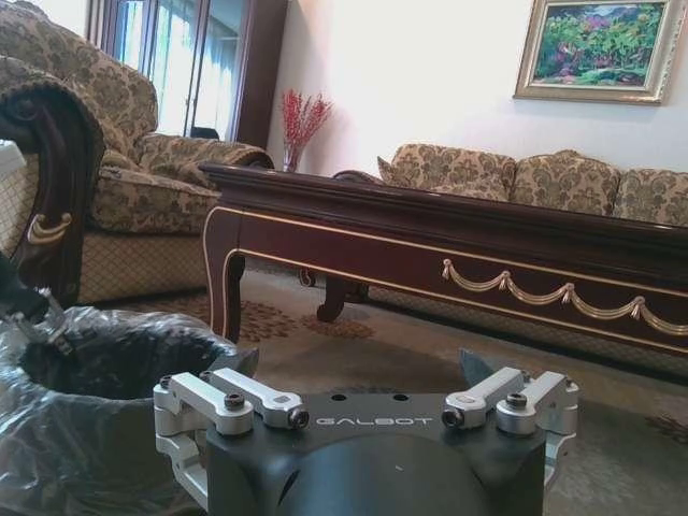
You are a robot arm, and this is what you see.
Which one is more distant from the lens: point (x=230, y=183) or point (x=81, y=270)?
point (x=81, y=270)

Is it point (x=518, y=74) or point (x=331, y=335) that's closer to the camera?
point (x=331, y=335)

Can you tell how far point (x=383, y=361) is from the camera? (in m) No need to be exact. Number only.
1.3

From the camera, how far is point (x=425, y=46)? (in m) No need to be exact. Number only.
2.9

